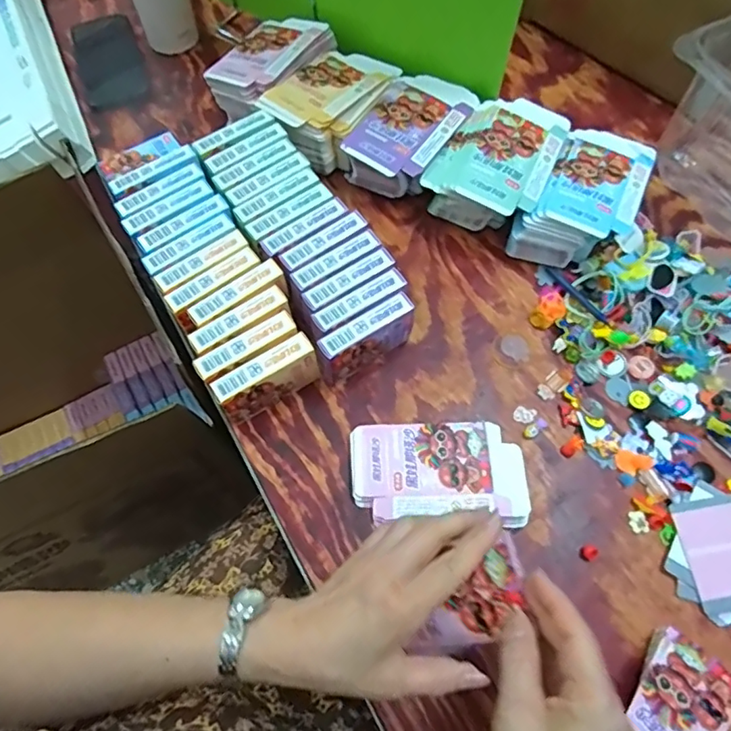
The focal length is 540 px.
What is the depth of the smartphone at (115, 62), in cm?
70.1
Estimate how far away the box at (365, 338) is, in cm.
50.2
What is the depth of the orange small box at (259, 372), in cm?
48.5
